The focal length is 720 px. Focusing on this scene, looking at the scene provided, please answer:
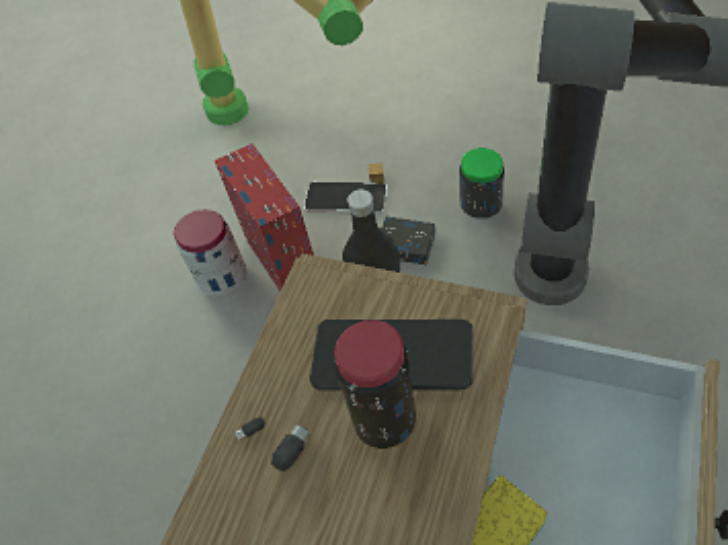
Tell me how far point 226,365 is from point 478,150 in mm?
523

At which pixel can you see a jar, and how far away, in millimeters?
(480, 183), 1170 millimeters

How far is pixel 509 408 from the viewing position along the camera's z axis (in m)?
0.805

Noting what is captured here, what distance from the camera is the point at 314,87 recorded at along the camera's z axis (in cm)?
148.7

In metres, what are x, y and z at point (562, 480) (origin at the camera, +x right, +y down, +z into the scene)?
(0.209, 0.219, 0.752)

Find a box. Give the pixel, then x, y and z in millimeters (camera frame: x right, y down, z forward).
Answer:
[411,238], at (79, -57, 1203)

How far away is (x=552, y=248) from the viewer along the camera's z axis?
3.373ft

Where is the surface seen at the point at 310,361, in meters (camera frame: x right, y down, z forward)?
(-0.051, 0.089, 0.756)

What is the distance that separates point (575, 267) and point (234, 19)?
0.981 meters

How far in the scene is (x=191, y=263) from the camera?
1.144 m

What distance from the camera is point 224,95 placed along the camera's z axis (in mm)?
1392

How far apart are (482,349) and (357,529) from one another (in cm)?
20.9

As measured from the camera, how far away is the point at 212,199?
134.0 cm

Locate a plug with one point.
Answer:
(290,447)

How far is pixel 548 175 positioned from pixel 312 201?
19.29 inches

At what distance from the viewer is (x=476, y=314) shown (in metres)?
0.762

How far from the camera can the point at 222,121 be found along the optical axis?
143.5 centimetres

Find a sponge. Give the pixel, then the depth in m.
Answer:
(501, 533), 0.698 m
